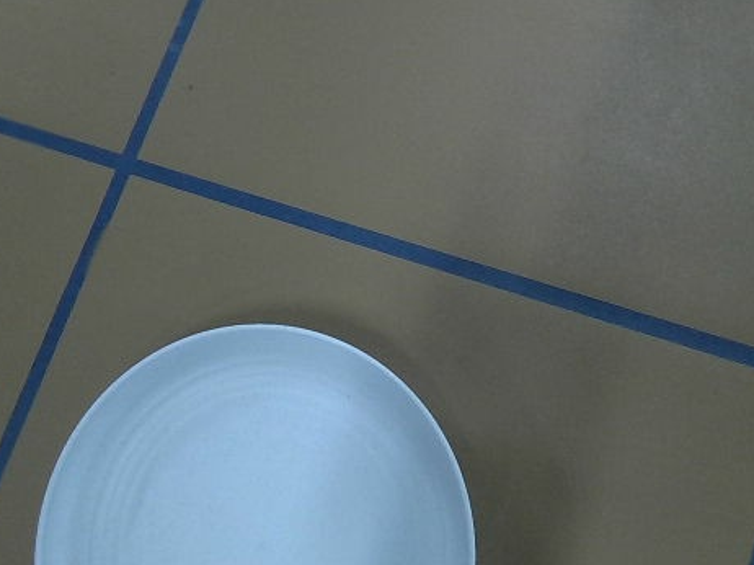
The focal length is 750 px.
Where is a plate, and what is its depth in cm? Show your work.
Pixel: (253, 542)
Opposite edges: (39, 523), (472, 523)
Span in pixels = 472 - 39 = 433 px
True span ≈ 22.8 cm
Depth = focal length · true span / span in pixels = 750 · 22.8 / 433 = 39.5 cm
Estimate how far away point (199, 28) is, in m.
0.46
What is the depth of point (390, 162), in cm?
43.0
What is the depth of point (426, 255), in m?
0.42
